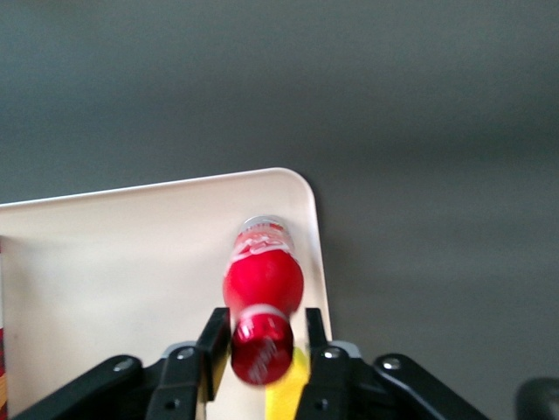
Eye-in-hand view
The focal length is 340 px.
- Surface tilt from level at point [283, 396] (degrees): 15
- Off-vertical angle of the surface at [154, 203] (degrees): 90
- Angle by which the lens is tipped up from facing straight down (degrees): 1
